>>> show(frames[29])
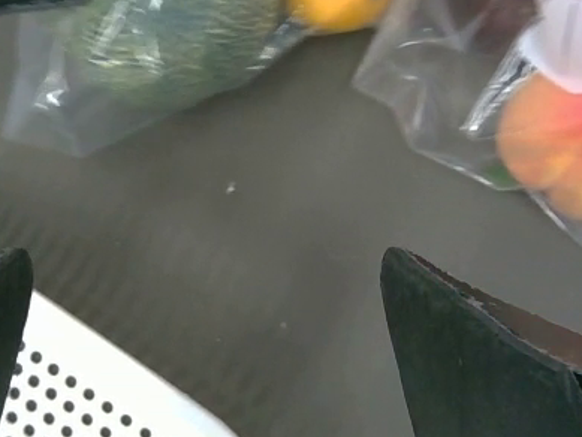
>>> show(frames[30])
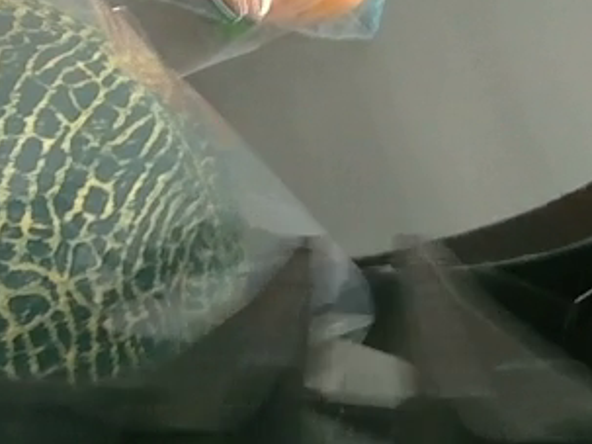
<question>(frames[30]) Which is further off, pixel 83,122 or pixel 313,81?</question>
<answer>pixel 313,81</answer>
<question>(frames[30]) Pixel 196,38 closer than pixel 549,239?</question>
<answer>no</answer>
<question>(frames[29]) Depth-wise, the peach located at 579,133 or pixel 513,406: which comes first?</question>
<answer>pixel 513,406</answer>
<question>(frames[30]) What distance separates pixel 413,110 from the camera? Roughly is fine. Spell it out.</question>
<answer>three hundred seventy-four millimetres</answer>
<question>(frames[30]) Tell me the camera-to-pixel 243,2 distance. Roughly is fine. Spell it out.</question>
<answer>two hundred sixty-four millimetres</answer>
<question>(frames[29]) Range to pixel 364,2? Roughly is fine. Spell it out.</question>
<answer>two hundred eighty-three millimetres</answer>
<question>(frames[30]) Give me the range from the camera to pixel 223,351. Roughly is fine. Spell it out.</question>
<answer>ninety-two millimetres</answer>
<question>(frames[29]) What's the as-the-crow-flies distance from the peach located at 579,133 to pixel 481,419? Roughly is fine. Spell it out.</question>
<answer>one hundred eighty-nine millimetres</answer>
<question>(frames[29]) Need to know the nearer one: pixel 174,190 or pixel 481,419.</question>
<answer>pixel 481,419</answer>
